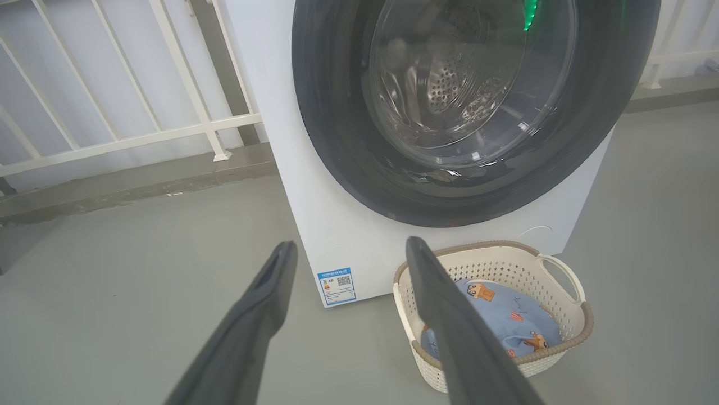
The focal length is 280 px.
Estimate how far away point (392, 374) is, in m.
0.486
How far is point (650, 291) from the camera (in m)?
0.552
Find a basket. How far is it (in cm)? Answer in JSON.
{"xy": [503, 262], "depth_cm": 55.2}
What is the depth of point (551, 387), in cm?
43.8
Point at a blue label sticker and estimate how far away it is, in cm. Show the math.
Position in the image: (335, 280)
Edge pixels: (322, 289), (353, 283)
Size in pixels = sqrt((353 - 322)^2 + (289 - 283)^2) = 32 px
Actual size: about 6.1 cm
Depth = focal length * actual size / size in pixels = 280 * 6.1 / 32 = 53.4 cm
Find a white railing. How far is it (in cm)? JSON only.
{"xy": [208, 127], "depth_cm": 104.6}
